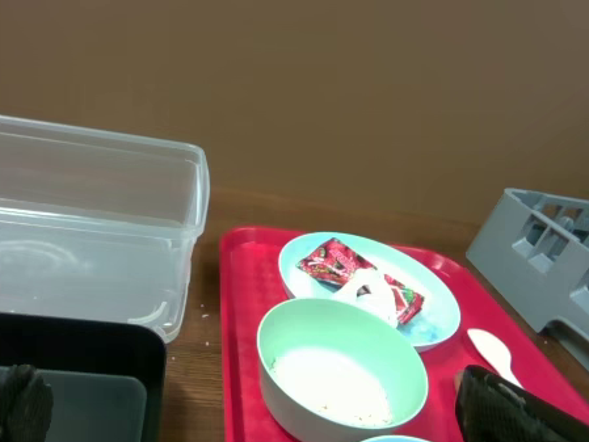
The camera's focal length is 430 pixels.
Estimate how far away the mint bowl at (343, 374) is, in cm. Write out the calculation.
True size: about 11.7 cm
Opposite edges: (260, 375), (426, 375)
Size in the image = 426 - 260 = 166 px
Depth = focal length * true size / size in the image = 430 * 11.7 / 166 = 30.3 cm
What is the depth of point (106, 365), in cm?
29.3
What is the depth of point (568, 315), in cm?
41.7
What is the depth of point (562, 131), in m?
0.607
